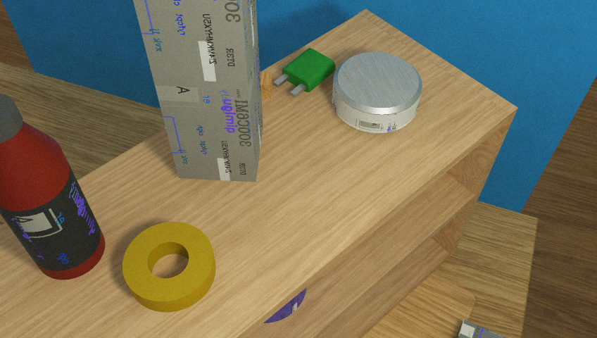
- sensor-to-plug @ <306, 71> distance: 590 millimeters.
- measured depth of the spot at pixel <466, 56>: 857 millimeters.
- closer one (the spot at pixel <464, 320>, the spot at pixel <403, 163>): The spot at pixel <403, 163>.
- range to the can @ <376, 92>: 547 millimeters.
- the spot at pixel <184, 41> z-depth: 401 millimeters.
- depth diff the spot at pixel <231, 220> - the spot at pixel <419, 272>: -281 millimeters.
